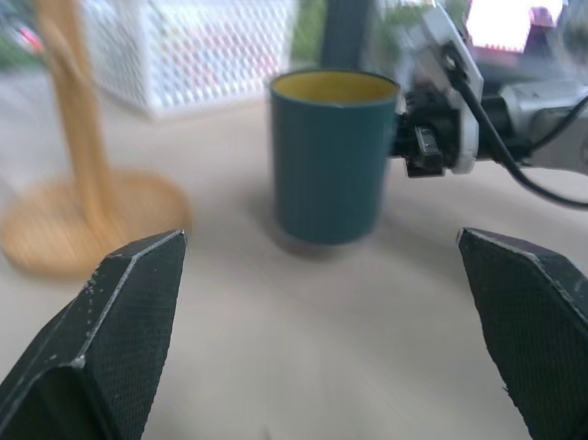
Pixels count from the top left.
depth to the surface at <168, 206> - 310 mm
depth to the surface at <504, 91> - 278 mm
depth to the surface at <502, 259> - 81 mm
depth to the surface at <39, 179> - 338 mm
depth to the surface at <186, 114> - 490 mm
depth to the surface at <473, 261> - 95 mm
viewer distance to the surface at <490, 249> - 86 mm
